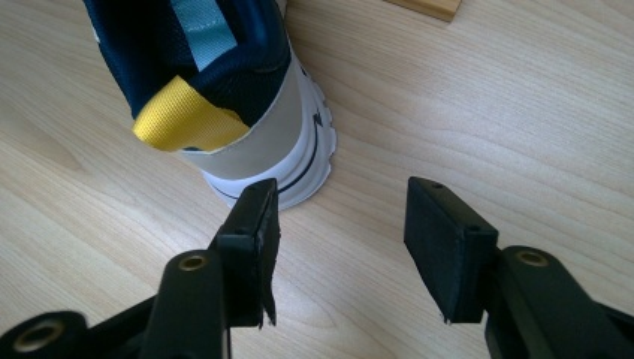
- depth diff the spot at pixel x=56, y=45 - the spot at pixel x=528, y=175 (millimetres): 68
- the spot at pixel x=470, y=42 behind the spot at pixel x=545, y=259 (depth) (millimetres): 121
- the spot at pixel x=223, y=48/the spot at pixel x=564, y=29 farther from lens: spot at pixel x=564, y=29
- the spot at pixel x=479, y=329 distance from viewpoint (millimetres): 164
